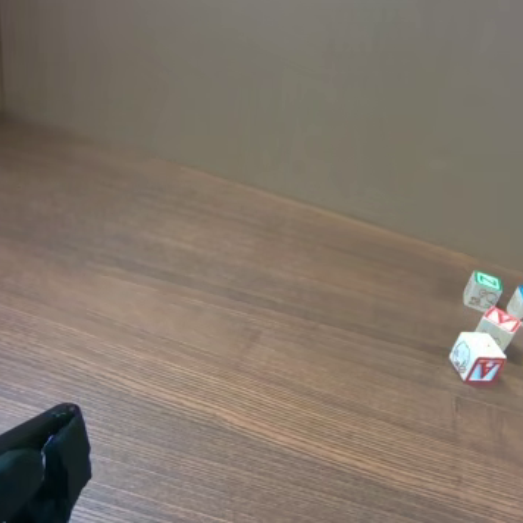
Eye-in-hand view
the whitish letter cube at x=476, y=356 grasp width - 0.043 meters
camera depth of the whitish letter cube at x=476, y=356 - 0.384 meters
the red-lettered block at x=500, y=323 camera depth - 0.433 meters
spatial distance the whitish letter cube at x=476, y=356 to the red-lettered block at x=500, y=323 - 0.064 meters
